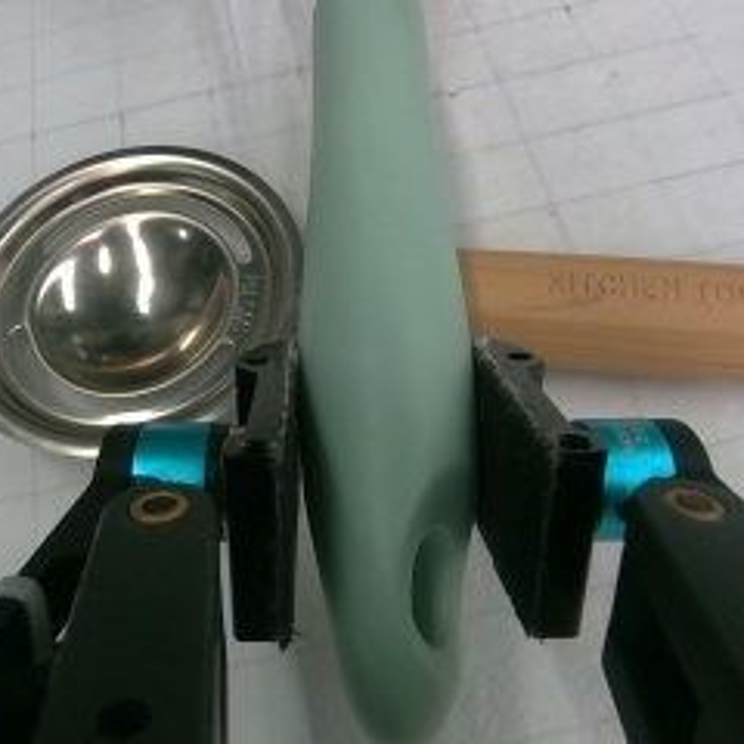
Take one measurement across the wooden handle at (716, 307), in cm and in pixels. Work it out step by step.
Actual size: about 2.0 cm
Opposite edges: (712, 375), (719, 264)
Size in pixels = sqrt((719 - 712)^2 + (375 - 264)^2) = 111 px
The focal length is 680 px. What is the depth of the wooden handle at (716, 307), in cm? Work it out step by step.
Distance from the camera = focal length * actual size / size in pixels = 680 * 2.0 / 111 = 12.3 cm
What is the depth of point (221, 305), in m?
0.137
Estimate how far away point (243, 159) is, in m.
0.164
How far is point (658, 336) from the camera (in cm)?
11.5
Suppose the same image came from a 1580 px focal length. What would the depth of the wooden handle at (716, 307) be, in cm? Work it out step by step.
Distance from the camera = focal length * actual size / size in pixels = 1580 * 2.0 / 111 = 28.5 cm
